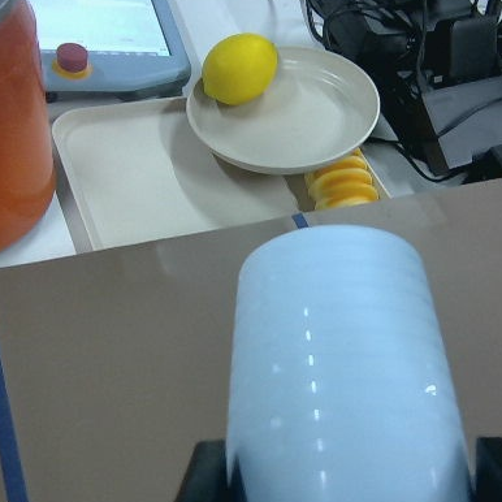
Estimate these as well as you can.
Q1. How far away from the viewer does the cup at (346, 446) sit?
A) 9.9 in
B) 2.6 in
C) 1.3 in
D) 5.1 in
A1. D

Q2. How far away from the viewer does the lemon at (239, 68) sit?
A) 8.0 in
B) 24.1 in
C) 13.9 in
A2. B

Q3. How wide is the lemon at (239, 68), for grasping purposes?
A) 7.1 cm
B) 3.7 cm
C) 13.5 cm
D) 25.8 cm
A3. A

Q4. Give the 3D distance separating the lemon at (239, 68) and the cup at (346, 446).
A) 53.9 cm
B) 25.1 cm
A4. A

